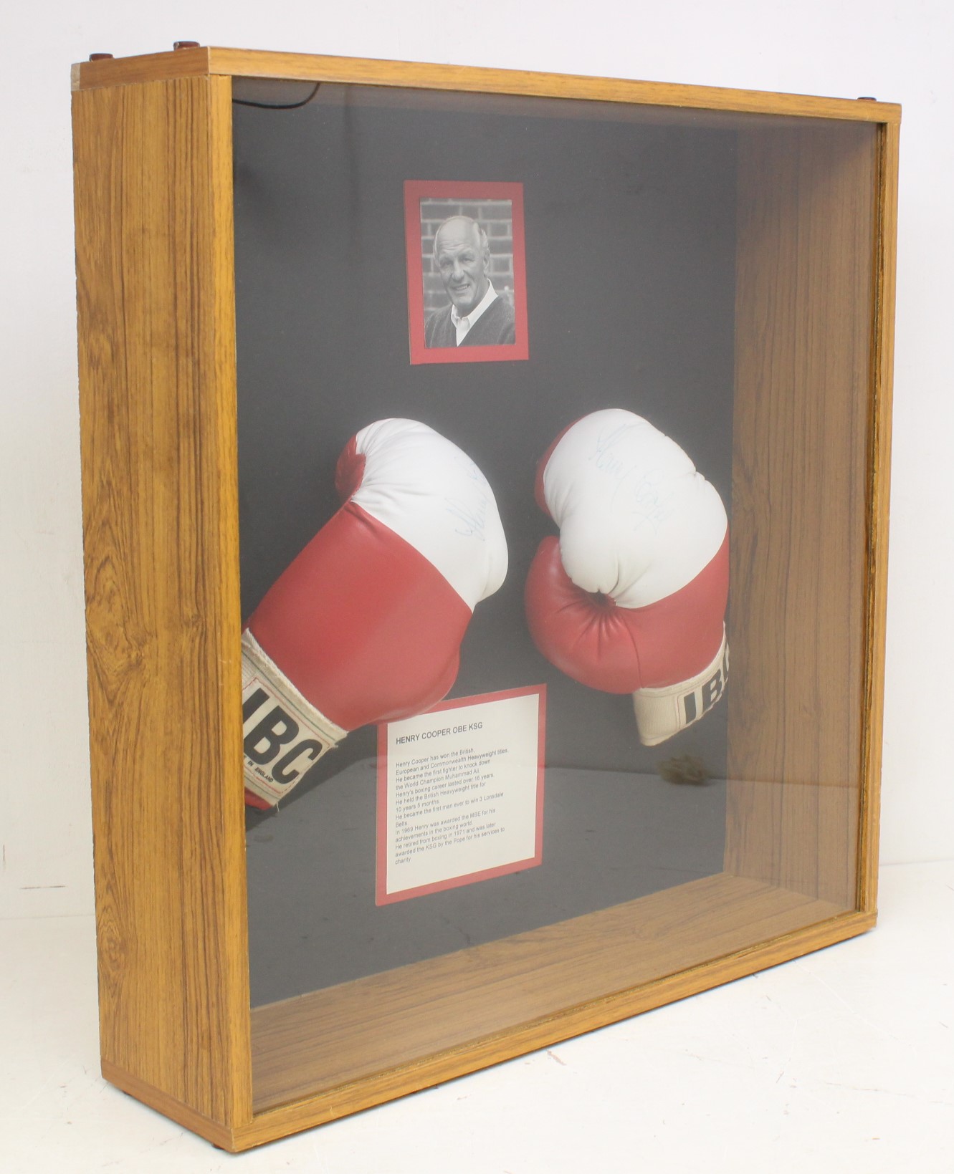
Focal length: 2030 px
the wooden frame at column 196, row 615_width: 1.8 ft.
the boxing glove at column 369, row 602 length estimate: 0.9 ft.
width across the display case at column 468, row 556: 1.8 ft.
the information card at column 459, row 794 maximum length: 0.6 ft.
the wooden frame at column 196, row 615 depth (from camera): 4.0 ft.
